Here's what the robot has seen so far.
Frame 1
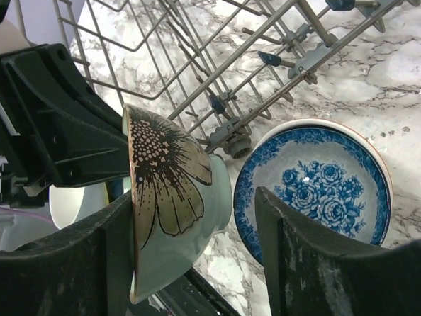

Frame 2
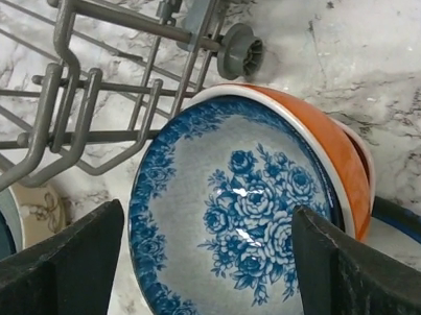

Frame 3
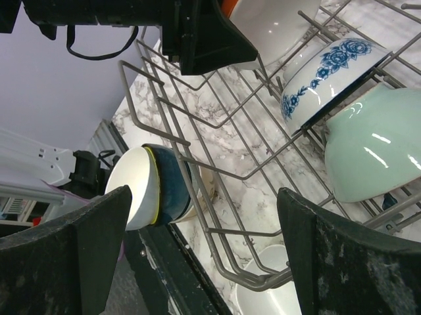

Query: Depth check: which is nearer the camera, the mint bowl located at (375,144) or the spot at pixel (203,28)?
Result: the mint bowl located at (375,144)
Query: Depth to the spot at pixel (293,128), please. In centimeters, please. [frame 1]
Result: 22.9 centimeters
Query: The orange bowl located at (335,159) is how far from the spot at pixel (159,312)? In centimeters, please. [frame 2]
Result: 11.7 centimeters
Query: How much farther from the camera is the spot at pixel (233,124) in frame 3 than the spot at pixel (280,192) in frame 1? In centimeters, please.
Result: 18.5 centimeters
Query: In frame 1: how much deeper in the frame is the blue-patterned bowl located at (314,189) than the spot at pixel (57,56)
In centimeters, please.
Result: 5.3 centimeters
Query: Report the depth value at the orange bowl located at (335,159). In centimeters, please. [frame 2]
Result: 15.8 centimeters
